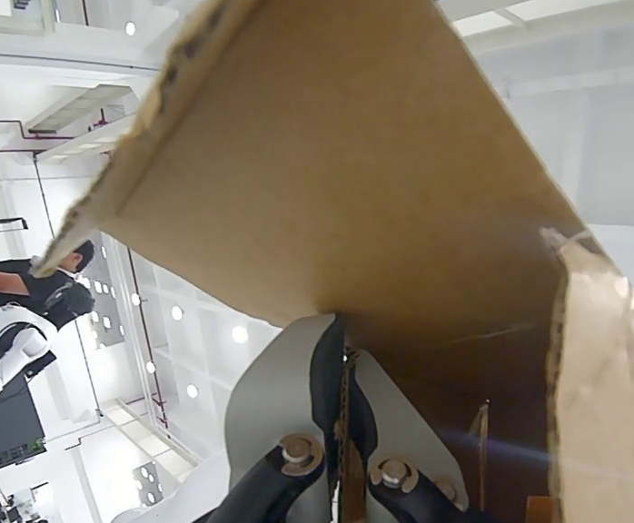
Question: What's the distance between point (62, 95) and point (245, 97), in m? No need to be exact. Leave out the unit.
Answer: 9.1

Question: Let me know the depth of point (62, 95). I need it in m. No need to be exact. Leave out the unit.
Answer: 7.8

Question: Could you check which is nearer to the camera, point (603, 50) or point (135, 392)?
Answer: point (603, 50)

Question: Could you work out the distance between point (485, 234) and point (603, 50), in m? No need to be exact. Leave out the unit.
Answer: 5.4

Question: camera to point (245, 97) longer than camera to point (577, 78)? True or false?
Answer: false

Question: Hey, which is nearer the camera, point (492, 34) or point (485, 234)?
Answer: point (485, 234)

